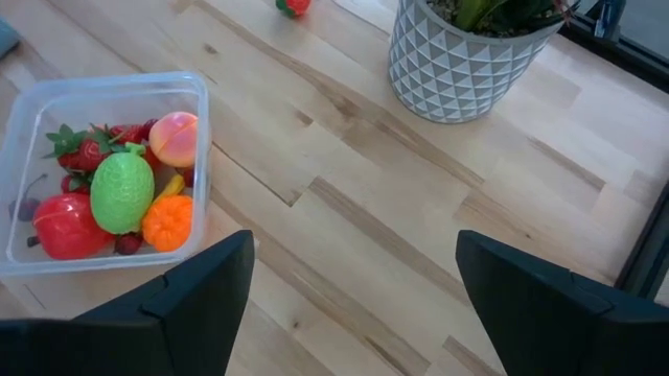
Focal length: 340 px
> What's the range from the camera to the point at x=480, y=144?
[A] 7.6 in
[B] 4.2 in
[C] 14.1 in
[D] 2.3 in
[C] 14.1 in
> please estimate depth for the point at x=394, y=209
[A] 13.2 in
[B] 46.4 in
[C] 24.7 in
[A] 13.2 in
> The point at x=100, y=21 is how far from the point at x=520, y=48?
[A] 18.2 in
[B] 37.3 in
[A] 18.2 in
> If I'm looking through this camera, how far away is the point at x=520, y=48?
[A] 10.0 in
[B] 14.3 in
[A] 10.0 in
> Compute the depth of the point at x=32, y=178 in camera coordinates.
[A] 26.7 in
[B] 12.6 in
[B] 12.6 in
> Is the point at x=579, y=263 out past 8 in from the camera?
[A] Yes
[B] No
[A] Yes
